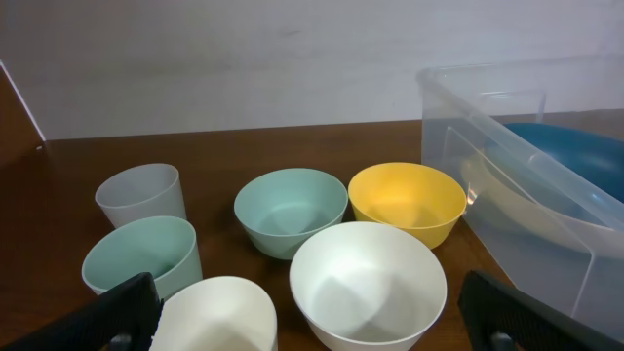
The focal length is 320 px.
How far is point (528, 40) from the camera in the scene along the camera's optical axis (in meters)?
0.53

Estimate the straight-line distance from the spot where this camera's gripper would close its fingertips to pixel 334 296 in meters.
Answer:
0.19

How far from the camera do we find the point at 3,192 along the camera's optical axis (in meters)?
0.48

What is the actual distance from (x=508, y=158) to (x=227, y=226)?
0.978 feet

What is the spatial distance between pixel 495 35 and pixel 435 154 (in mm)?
286

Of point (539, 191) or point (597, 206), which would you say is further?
point (539, 191)

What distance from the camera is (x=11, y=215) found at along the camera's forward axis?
0.42m

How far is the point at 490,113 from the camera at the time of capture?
0.43 m

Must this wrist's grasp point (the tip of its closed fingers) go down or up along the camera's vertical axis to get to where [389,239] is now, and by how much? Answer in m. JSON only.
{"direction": "down", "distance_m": 0.022}

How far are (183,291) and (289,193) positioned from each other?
0.19 m

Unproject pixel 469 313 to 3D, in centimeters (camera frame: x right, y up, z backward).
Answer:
(4.5, -4.0, -9.1)

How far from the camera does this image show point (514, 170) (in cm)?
25.5

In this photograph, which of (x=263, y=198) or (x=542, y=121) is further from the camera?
(x=542, y=121)

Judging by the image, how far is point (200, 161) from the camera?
1.721 feet

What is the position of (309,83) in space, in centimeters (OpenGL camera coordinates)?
(-0.7, 17.0, -57.8)

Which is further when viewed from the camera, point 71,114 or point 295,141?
point 71,114

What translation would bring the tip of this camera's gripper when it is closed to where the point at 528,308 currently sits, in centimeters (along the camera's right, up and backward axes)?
(4.8, 0.5, 2.7)

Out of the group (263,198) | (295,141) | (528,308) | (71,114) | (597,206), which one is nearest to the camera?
(528,308)

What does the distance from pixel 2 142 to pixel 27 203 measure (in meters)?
0.21

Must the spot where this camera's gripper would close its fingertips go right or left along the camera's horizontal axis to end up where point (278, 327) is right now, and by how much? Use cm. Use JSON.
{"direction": "left", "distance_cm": 2.8}

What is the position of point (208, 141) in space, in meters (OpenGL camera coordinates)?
(-0.195, 0.064, -0.587)

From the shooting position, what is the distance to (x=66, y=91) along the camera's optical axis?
59.3 centimetres

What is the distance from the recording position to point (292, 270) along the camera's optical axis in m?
0.24

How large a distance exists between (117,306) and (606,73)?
0.57 meters

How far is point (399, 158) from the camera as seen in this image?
1.602 ft

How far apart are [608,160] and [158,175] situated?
0.51m

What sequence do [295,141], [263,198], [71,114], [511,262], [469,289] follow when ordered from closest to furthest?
1. [469,289]
2. [511,262]
3. [263,198]
4. [295,141]
5. [71,114]
